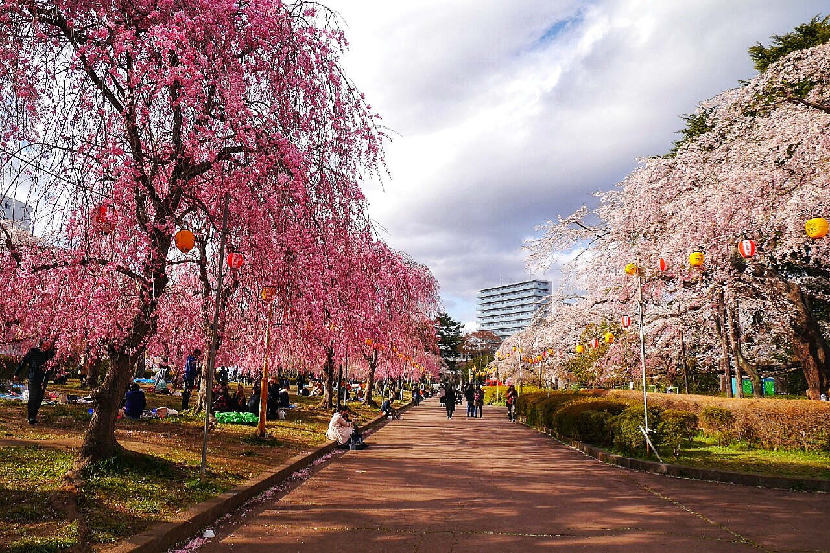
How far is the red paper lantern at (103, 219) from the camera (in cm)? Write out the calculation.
Endpoints: (98, 205), (108, 234)
Actual size ≈ 35.6 cm
Apparent size = √((108 − 98)² + (234 − 205)²) = 31 px
Focal length ≈ 570 px
Depth = focal length × actual size ÷ apparent size = 570 × 35.6 ÷ 31 = 654.6 cm
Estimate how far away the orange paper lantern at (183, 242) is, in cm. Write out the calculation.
Endpoints: (185, 228), (185, 253)
Actual size ≈ 29.7 cm
Apparent size = 253 − 228 = 25 px
Depth = focal length × actual size ÷ apparent size = 570 × 29.7 ÷ 25 = 677.2 cm
